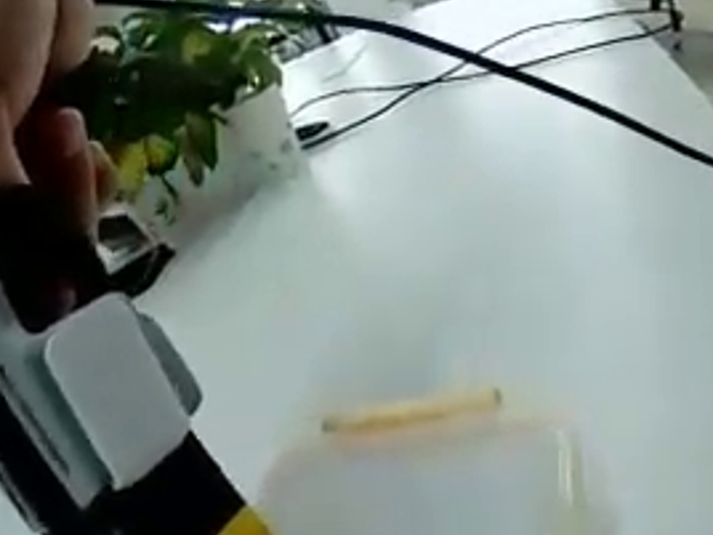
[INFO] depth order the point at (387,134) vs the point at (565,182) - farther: the point at (387,134)
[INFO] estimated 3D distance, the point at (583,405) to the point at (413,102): 58.4 cm
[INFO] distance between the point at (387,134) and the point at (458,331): 40.4 cm
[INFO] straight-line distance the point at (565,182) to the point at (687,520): 28.3 cm
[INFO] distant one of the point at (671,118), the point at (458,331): the point at (671,118)
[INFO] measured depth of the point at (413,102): 73.9 cm
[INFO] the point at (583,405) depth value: 22.9 cm
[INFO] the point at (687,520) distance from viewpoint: 16.3 cm
